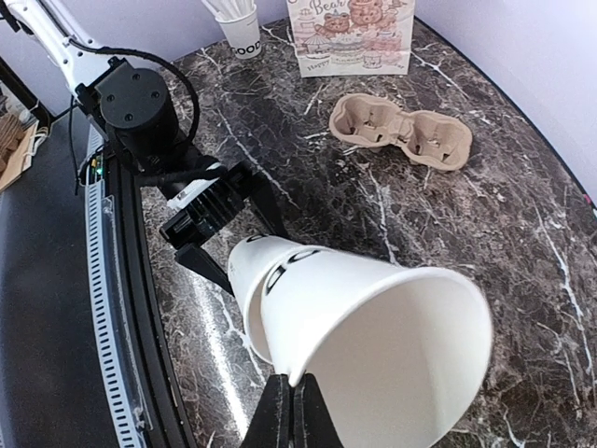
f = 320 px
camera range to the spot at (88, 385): 15.1 inches
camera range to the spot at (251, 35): 23.4 inches
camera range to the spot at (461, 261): 15.2 inches
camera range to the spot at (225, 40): 27.5 inches
